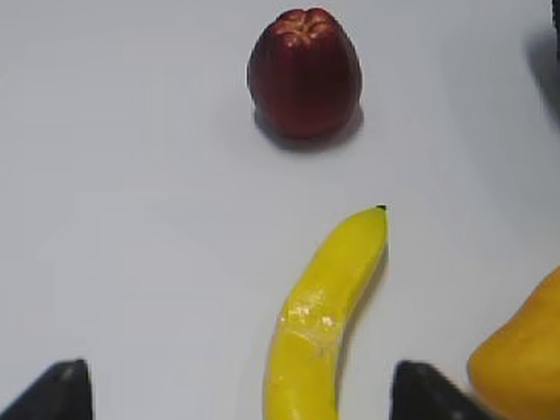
- camera to the red apple at (303, 74) distance pls
Measure in centimeters. Roughly is fine. Say it as you would aloud.
- Forty-six centimetres
- Compute the depth of the worktop at (39, 175) in camera coordinates. Measure in centimeters. Roughly is fine. Say it as you would aloud.
- Forty-seven centimetres
- Q: distance between the worktop at (39, 175) and the banana at (323, 377) (centimeters)? Roughly is fine. Say it as you would aloud.
- Twenty-three centimetres
- Compute the depth of the spot at pixel (301, 227) in camera coordinates. Measure in centimeters. Roughly is fine. Say it as you would aloud.
- Forty-five centimetres
- What depth does the camera see the banana at (323, 377) at (centimeters)? Roughly is fine. Say it as you would aloud.
- Thirty-five centimetres
- I want to know how far the spot at pixel (377, 292) is from the red apple at (303, 74). Measure in centimeters. Roughly is fine. Say it as you would aloud.
- Fourteen centimetres
- Range to the spot at pixel (104, 158) (centimeters)? Roughly is fine. Say it as you would aloud.
- Forty-eight centimetres
- What's the camera's distance to the spot at pixel (333, 64) (centimeters)? Roughly is fine. Say it as you would aloud.
- Forty-six centimetres
